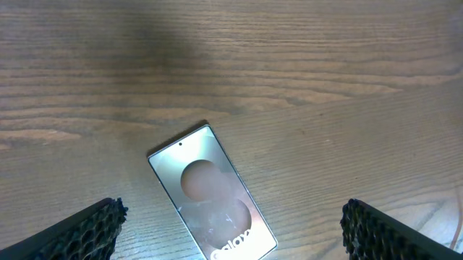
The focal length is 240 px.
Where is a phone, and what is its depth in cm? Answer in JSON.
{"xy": [198, 176], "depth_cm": 25.6}
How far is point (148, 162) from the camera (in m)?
0.25
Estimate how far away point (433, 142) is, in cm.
36.9
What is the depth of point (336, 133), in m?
0.32
